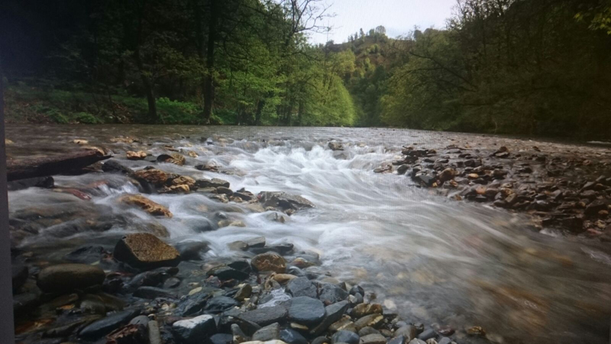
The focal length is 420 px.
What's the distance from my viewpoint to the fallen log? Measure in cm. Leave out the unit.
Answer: 322
